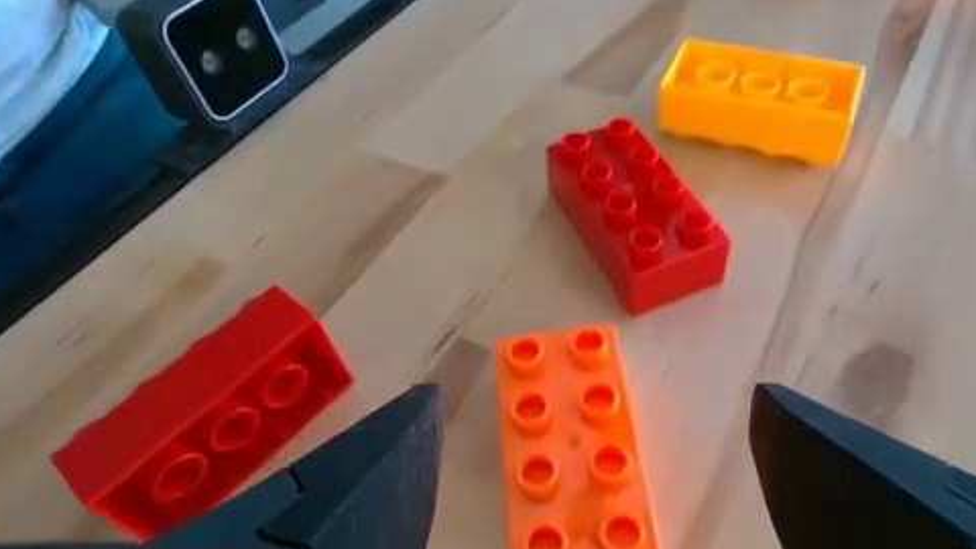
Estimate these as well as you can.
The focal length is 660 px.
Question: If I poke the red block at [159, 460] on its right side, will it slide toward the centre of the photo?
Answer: no

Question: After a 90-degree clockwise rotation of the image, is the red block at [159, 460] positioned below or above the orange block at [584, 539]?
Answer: above

